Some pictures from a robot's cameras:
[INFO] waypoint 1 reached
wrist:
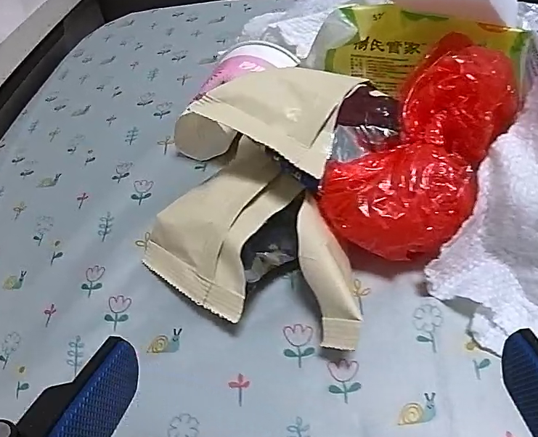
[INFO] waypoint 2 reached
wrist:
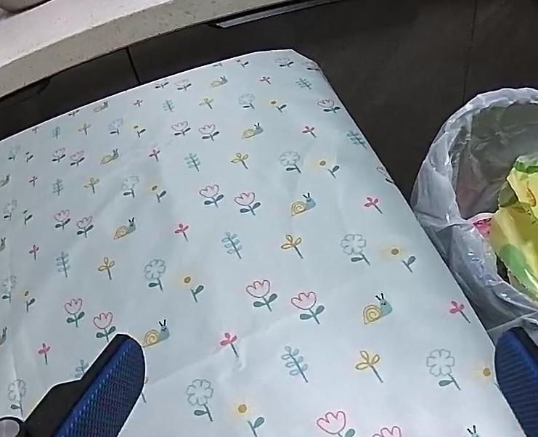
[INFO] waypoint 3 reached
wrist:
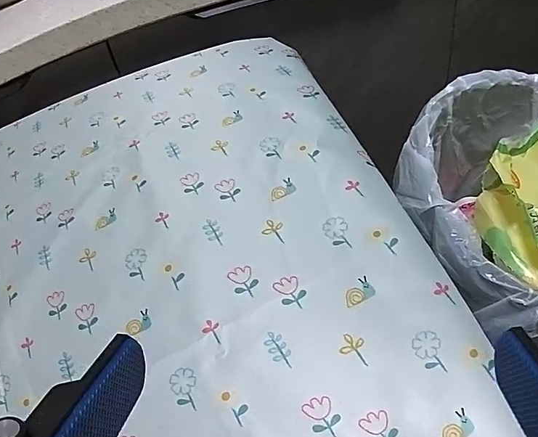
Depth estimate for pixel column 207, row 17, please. approx. 51.2 cm
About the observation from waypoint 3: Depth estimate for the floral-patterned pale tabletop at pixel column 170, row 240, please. approx. 30.9 cm
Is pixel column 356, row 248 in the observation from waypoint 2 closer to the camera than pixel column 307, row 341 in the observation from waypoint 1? nope
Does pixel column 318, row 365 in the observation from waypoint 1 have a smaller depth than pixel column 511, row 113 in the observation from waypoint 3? yep
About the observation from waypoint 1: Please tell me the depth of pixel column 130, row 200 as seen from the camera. approx. 31.5 cm
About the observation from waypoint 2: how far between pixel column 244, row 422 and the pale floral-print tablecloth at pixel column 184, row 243 approx. 13.9 cm
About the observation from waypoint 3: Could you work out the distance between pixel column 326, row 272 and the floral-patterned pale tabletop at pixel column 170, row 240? approx. 11.2 cm
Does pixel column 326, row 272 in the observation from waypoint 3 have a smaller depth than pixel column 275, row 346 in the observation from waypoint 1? nope
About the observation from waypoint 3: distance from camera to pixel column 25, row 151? approx. 41.8 cm
